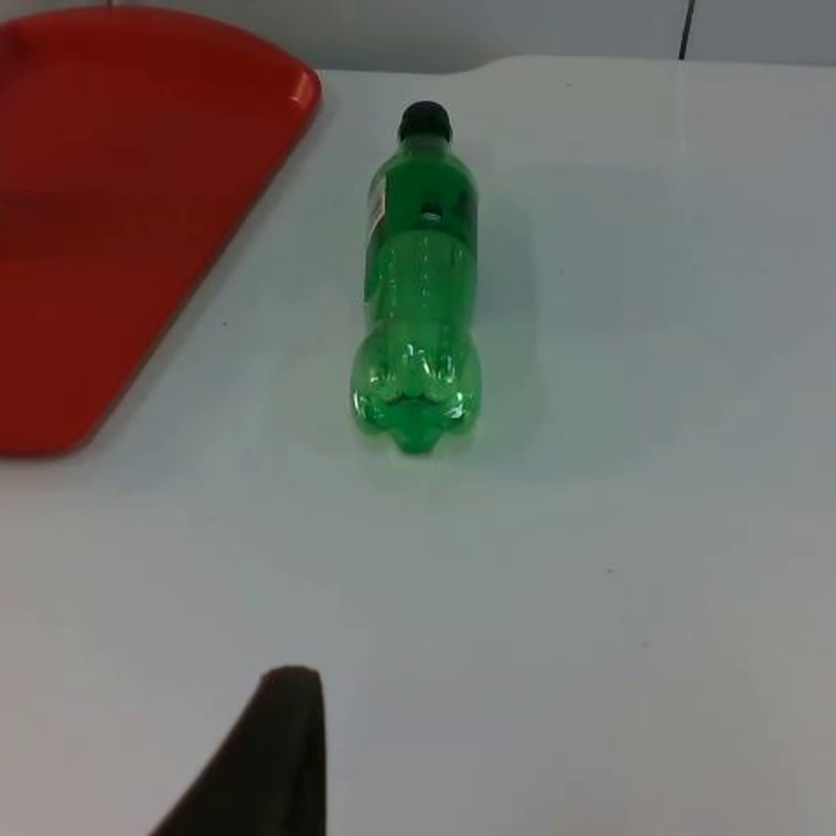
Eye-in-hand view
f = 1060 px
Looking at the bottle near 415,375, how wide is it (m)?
0.055
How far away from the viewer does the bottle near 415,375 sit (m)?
0.475
